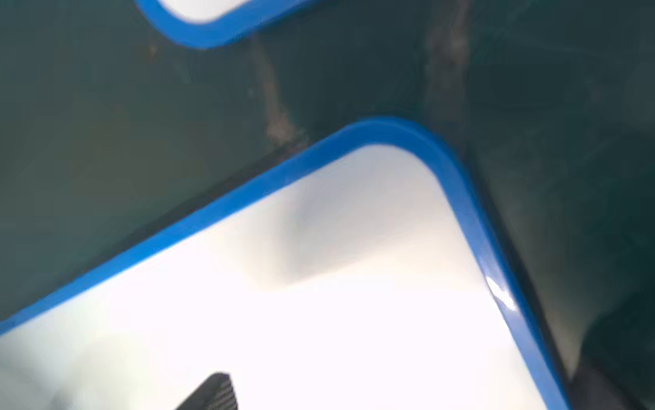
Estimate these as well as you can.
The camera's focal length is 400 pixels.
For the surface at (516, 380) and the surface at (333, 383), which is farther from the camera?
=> surface at (333, 383)
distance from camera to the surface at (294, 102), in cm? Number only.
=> 10.5
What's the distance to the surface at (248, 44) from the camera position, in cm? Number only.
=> 10.5
